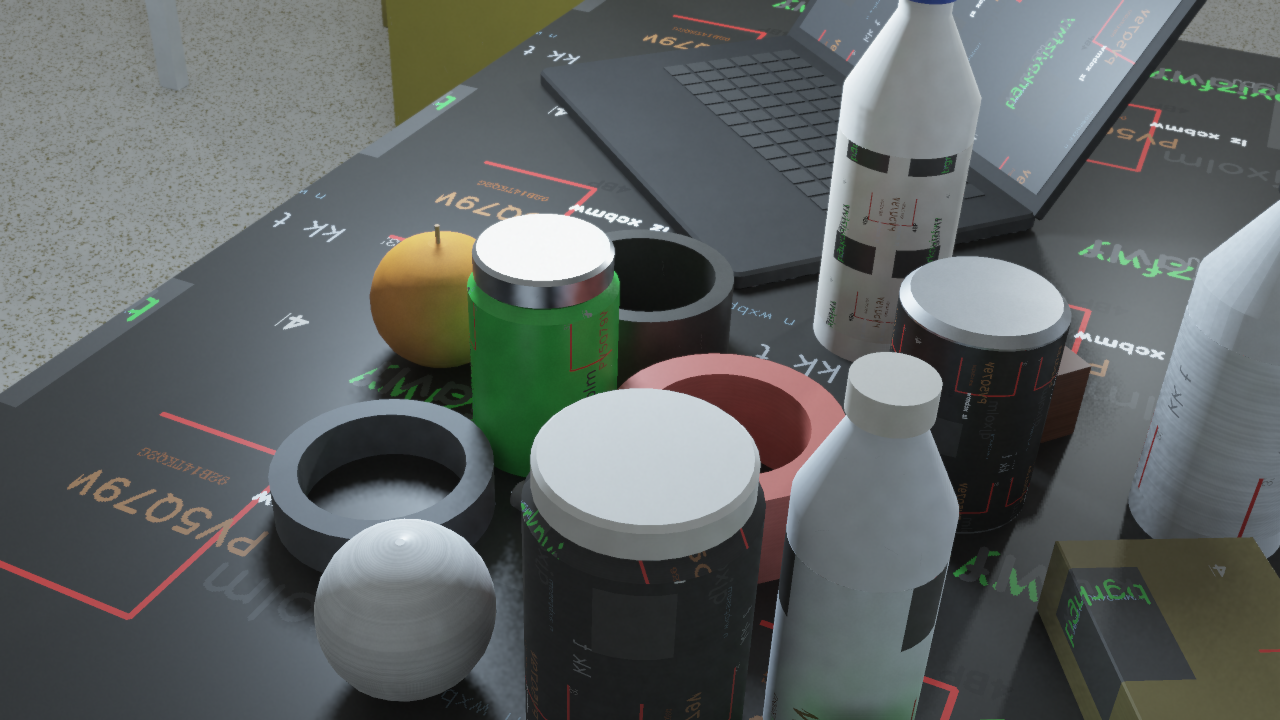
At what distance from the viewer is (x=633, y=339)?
682 millimetres

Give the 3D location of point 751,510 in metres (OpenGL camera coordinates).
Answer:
(0.037, -0.050, -0.445)

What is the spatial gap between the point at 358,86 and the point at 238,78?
9.92 inches

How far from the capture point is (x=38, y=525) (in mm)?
608

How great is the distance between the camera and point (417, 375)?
28.10 inches

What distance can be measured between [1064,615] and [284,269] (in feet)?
1.582

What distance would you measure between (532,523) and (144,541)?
24.3 cm

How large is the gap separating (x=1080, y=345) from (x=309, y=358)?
16.79 inches

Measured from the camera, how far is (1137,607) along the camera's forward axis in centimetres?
53.1

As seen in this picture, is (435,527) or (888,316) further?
(888,316)

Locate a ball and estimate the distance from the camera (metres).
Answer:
(405, 610), 0.491 metres

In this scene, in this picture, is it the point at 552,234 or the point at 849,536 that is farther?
the point at 552,234

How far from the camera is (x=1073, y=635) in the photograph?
54.5cm

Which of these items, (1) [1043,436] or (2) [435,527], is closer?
(2) [435,527]

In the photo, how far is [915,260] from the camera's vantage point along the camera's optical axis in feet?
2.289

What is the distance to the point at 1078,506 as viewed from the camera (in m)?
0.643

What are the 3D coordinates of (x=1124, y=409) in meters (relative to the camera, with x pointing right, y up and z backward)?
(0.255, -0.026, -0.710)

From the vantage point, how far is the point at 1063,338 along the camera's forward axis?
0.576 meters
